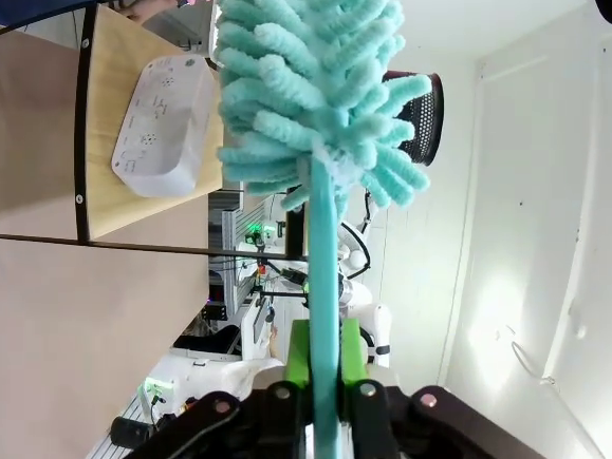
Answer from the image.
- How far is the duster at (312, 85) from where the picture was taken?
- 11.5 centimeters
- Determine the distance from the duster at (312, 85) to the spot at pixel (605, 233).
- 208.4 centimeters
- Find the real distance, not the image one, between the spot at pixel (76, 294) and the spot at pixel (603, 120).
- 227.8 centimeters
- Ranking the spot at pixel (603, 120) and the spot at pixel (168, 84) by distance from the camera, which comes out farther?
- the spot at pixel (603, 120)
